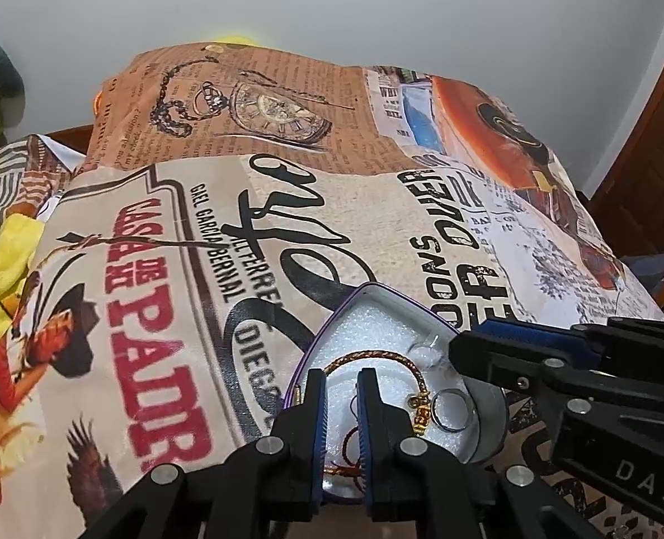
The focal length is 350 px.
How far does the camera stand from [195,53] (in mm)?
411

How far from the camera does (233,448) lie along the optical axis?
0.14 metres

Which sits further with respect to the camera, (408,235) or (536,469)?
(408,235)

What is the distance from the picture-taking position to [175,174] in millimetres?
278

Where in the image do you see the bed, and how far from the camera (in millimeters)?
[165,280], 173 millimeters

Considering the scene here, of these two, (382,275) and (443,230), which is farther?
(443,230)

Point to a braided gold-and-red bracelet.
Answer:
[377, 361]

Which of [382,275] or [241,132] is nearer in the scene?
[382,275]

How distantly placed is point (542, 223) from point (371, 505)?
1.183 ft

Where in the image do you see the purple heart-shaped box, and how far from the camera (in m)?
(389, 319), 0.160 m

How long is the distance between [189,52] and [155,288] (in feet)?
1.45

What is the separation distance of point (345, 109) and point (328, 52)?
2.575ft

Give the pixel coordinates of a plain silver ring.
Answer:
(450, 409)

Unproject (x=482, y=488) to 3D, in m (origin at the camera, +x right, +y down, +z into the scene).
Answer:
(0.034, 0.049, 0.060)

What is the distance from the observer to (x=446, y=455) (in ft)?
0.23

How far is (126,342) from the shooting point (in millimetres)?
147

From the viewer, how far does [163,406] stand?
135mm

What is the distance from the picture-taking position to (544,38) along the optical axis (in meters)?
1.03

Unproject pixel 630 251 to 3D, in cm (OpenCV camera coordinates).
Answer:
(168.4, -13.8, 140.5)

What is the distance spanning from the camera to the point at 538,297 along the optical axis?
217mm

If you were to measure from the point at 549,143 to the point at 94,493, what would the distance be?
2037mm
